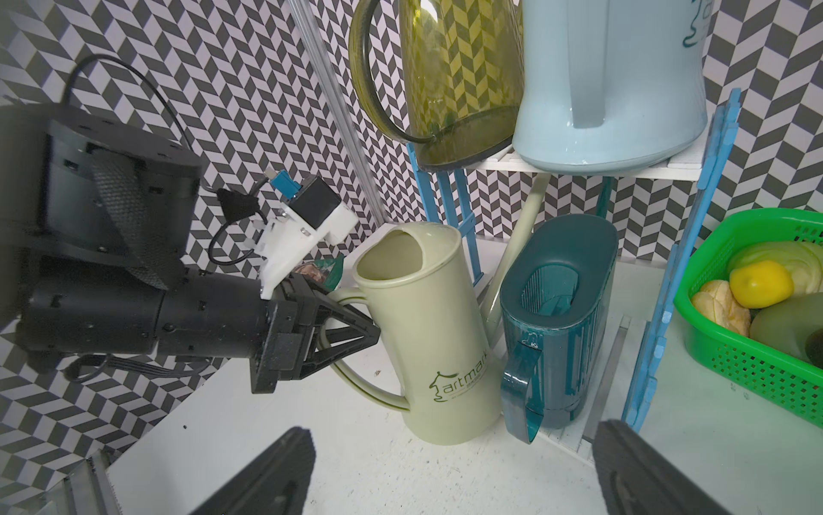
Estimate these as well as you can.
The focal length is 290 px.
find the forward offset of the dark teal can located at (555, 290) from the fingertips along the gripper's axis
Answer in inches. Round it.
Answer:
around 7 in
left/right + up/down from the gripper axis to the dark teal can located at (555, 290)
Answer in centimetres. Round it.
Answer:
right: 12 cm, then down: 6 cm
